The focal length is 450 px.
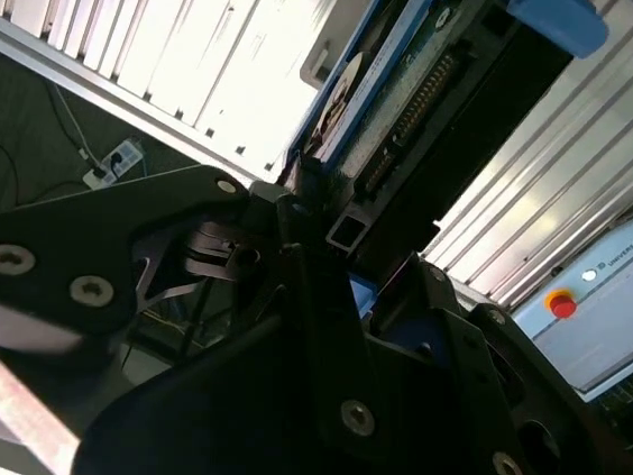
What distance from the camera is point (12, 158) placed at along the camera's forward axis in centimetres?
146.5

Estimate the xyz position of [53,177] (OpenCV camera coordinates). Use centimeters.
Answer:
(-89.8, -20.3, 150.0)

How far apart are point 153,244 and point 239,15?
0.43 metres

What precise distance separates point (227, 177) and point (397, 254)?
0.170 ft

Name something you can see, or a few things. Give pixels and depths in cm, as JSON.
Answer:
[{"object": "disk", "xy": [407, 97], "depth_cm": 11.3}]

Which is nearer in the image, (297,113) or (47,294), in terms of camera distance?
(47,294)

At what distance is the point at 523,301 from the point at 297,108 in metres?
0.41

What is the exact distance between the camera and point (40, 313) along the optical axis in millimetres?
64

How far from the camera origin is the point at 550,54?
0.10m

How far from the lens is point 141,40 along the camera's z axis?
0.47m

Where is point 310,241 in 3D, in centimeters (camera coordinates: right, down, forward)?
(-0.2, 0.1, 11.1)

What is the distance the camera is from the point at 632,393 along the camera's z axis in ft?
5.88

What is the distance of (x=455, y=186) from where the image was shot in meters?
0.12

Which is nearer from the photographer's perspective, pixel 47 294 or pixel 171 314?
pixel 47 294

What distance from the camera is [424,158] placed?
112 mm

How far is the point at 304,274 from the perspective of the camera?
93mm

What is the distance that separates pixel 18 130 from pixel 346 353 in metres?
1.69

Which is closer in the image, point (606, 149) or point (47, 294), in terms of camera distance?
point (47, 294)
